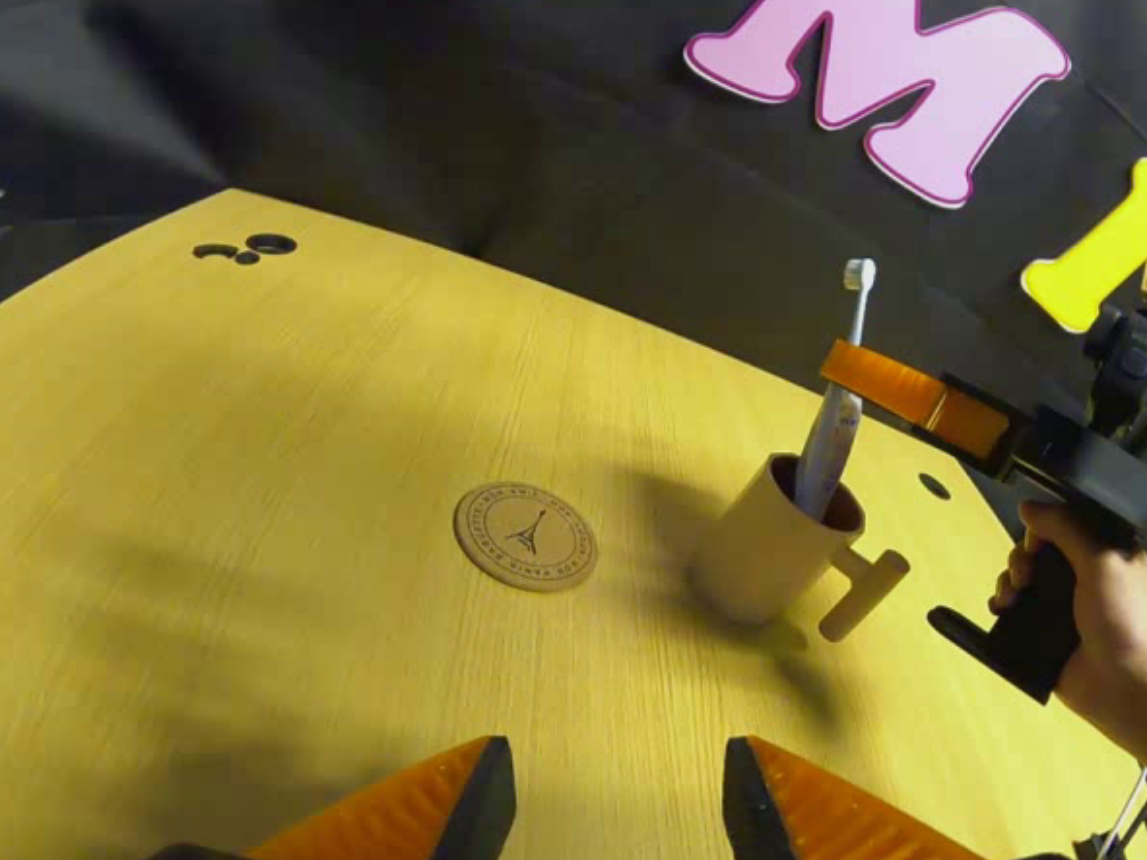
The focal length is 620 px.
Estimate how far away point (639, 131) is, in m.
0.53
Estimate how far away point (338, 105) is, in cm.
47.7
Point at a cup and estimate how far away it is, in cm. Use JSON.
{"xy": [767, 544], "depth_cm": 36.4}
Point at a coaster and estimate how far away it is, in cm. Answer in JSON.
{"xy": [524, 536], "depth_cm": 36.5}
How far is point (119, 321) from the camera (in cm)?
32.2
